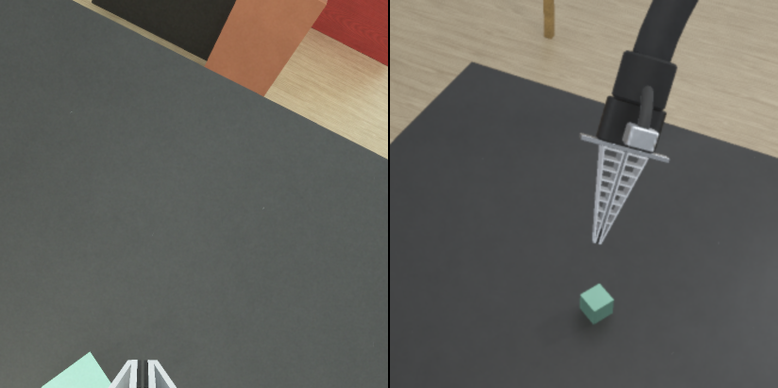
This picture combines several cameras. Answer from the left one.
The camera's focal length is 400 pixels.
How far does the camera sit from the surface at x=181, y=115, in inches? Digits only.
17.1
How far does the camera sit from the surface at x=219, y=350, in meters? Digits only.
0.299
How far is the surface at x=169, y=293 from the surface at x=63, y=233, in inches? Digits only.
3.8
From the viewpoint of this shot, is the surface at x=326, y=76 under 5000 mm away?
Yes.
